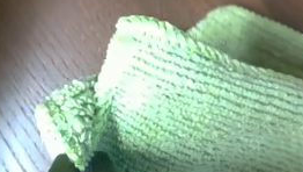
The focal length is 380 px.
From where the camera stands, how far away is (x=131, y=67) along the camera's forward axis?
139mm

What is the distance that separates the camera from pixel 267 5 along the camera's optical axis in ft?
0.624

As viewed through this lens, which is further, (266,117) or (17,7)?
(17,7)

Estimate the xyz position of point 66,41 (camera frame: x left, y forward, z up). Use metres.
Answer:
(0.044, 0.190, 0.023)

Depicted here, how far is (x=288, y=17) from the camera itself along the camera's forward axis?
0.190m

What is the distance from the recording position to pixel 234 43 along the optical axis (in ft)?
0.611

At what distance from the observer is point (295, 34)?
187 millimetres

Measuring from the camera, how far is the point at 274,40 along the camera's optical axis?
187mm

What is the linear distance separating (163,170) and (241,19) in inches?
3.13

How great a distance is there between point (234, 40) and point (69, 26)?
8.1 centimetres

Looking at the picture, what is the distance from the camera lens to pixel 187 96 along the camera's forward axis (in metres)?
0.149

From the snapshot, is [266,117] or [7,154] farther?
[7,154]

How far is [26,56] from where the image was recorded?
0.623ft

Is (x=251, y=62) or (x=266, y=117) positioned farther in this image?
(x=251, y=62)

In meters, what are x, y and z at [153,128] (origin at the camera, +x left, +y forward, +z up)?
(0.000, 0.148, -0.016)

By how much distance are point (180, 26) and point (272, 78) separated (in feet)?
0.161

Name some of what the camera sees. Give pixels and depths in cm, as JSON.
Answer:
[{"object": "green cloth", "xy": [265, 140], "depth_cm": 16.8}]
